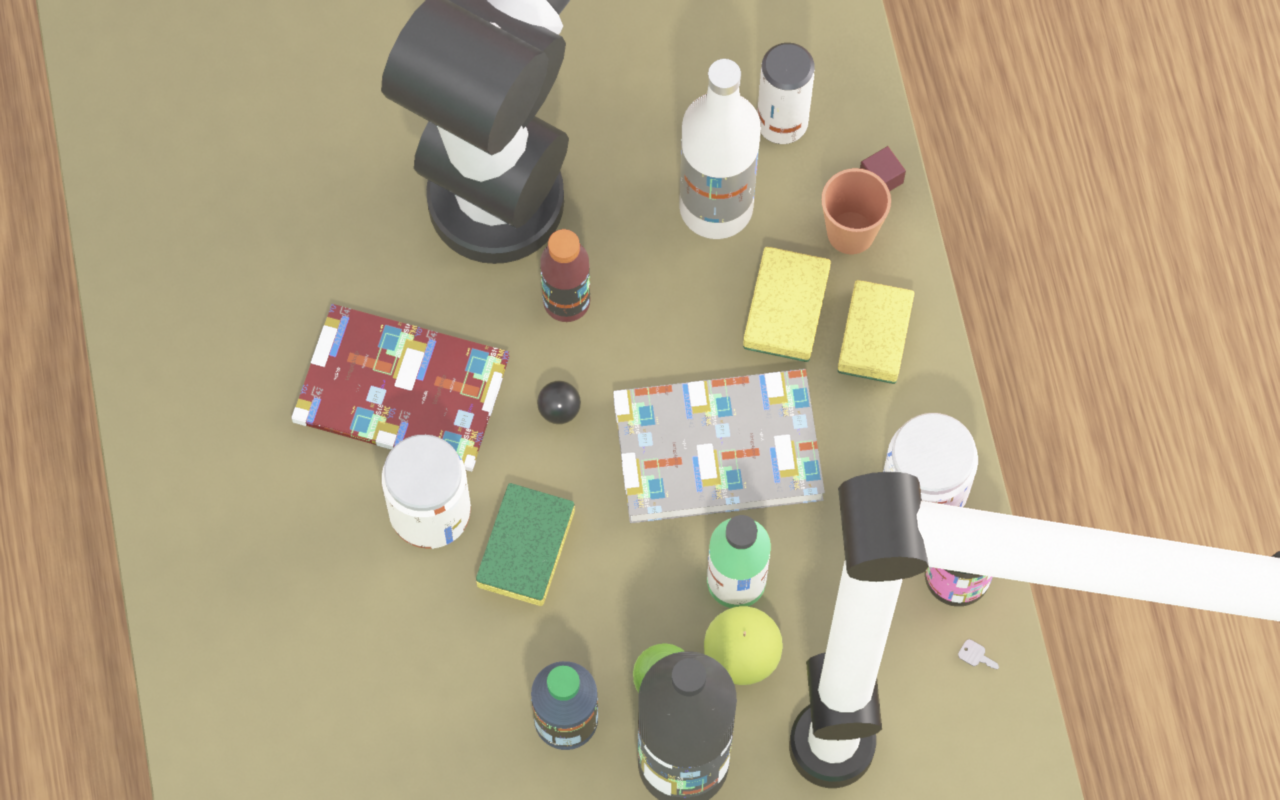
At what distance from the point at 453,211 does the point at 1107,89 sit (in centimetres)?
133.3

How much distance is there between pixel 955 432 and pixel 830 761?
0.339m

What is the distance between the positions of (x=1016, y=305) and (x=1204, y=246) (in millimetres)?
265

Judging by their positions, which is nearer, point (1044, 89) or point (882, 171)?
point (882, 171)

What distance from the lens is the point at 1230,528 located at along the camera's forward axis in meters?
4.008

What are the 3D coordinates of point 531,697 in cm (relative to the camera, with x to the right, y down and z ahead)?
(-10.2, 27.9, 295.7)

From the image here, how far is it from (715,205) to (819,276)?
13.1 cm

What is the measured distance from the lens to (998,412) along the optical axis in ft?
13.329

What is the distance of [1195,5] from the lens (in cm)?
427.1

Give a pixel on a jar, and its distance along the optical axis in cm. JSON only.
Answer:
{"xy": [426, 491], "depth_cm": 299.7}

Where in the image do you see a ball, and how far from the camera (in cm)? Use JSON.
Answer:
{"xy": [558, 402], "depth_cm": 311.6}

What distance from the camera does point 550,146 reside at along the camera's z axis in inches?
121.34

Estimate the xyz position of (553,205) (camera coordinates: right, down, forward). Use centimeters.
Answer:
(-8.8, -19.7, 319.9)

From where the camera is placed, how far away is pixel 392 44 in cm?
330.1

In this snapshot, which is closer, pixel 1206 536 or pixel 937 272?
pixel 937 272

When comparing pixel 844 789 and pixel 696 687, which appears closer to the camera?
pixel 696 687

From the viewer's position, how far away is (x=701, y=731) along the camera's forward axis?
9.146 feet

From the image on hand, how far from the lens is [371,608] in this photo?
3085 mm

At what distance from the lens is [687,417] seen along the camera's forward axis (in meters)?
3.130
